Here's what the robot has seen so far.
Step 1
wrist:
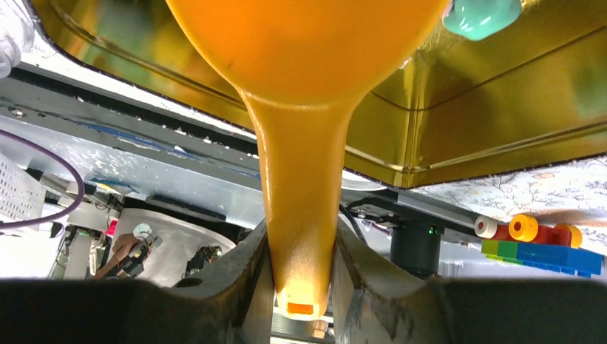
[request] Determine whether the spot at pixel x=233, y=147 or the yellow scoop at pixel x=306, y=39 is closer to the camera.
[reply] the yellow scoop at pixel x=306, y=39
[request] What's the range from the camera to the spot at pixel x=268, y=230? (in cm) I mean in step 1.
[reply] 10.7 cm
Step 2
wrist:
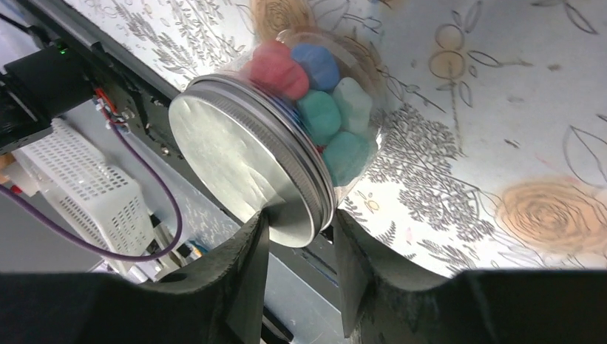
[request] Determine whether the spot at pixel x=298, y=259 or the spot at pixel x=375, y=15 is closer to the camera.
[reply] the spot at pixel x=375, y=15
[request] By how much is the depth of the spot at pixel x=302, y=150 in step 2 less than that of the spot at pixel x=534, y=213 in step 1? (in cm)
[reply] 21.5 cm
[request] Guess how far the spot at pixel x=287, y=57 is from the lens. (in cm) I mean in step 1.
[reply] 7.4 cm
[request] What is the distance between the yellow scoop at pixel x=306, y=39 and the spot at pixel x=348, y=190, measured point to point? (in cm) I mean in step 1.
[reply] 33.1 cm
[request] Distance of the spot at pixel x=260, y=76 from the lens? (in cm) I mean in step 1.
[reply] 7.5 cm
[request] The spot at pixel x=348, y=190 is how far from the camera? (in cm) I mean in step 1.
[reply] 39.4 cm
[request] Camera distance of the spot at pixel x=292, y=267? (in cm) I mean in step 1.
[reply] 11.3 cm
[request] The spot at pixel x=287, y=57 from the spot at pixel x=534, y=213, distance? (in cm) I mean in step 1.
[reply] 35.5 cm
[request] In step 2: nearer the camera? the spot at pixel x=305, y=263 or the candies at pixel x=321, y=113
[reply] the candies at pixel x=321, y=113
